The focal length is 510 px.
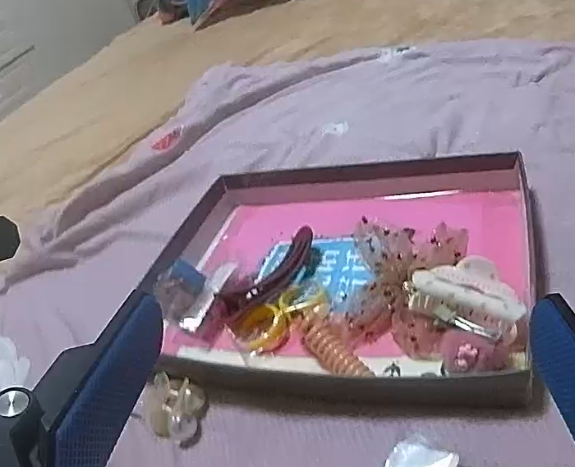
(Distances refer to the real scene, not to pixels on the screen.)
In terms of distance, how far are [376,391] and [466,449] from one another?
0.064m

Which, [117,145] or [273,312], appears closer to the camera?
[273,312]

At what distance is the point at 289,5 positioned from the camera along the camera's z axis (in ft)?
4.230

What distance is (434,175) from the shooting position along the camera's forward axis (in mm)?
439

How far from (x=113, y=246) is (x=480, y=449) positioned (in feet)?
1.424

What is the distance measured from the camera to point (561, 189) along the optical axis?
389mm

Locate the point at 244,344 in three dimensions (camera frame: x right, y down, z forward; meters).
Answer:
(-0.033, 0.084, 0.375)

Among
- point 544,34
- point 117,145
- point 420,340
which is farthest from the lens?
point 117,145

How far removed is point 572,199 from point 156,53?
1.218m

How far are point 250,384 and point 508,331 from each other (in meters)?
0.170

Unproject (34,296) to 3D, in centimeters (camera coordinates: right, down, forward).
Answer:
(-28.7, 7.9, 52.0)

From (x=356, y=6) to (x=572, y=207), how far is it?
0.879 metres

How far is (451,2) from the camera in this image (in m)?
0.897

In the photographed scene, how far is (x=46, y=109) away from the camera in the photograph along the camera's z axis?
1.228 m

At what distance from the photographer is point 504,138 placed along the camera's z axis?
0.471 metres

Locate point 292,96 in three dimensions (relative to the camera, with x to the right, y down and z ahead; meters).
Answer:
(0.006, -0.196, 0.705)

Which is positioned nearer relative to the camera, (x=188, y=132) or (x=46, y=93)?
(x=188, y=132)

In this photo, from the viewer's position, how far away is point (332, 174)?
479mm

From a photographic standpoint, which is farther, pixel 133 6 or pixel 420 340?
pixel 133 6

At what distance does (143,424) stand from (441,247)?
253mm

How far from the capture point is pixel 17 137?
1118 millimetres

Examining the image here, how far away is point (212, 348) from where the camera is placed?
38.7 centimetres

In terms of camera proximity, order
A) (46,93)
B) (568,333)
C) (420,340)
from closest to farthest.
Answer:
(568,333) < (420,340) < (46,93)
